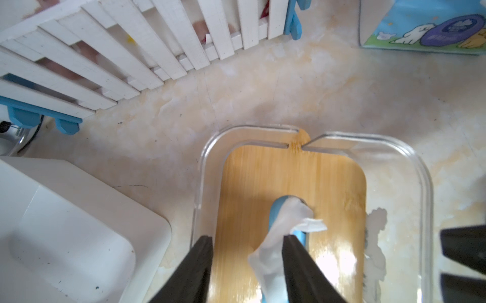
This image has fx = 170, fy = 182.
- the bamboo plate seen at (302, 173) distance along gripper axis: 43 mm.
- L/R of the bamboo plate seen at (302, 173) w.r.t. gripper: Right.
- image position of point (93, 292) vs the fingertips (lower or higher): Lower.
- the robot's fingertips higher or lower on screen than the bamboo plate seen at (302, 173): Lower.
